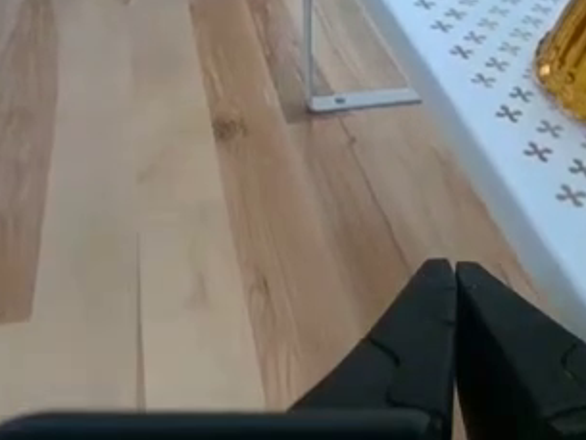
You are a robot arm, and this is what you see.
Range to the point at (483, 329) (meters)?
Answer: Close to 0.078 meters.
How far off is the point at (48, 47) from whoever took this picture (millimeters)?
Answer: It's about 451 millimeters away.
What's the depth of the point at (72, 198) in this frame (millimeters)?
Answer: Around 338 millimeters.
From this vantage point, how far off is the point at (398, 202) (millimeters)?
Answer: That's 328 millimeters.
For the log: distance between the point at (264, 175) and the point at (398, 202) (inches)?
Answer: About 2.9 inches.
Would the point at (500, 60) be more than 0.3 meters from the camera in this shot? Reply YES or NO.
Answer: NO.
